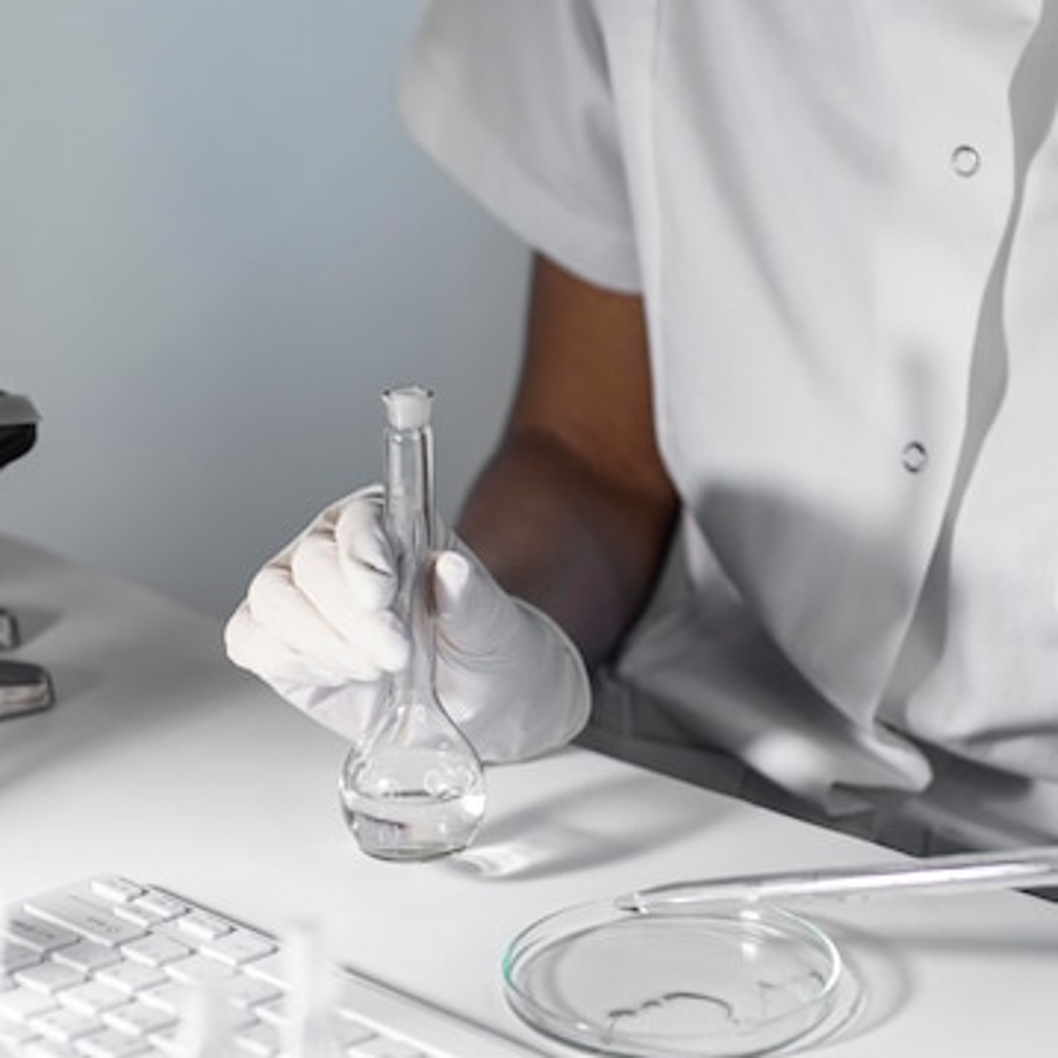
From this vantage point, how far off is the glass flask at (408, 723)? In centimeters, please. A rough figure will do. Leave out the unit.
121

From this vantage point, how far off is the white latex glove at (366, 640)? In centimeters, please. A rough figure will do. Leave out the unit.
121

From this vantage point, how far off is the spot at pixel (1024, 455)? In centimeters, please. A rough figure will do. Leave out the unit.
137

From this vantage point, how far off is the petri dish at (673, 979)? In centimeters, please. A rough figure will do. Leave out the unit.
114

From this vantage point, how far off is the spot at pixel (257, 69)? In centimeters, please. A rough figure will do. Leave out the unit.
169

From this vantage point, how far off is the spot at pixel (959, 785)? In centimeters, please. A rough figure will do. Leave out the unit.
144

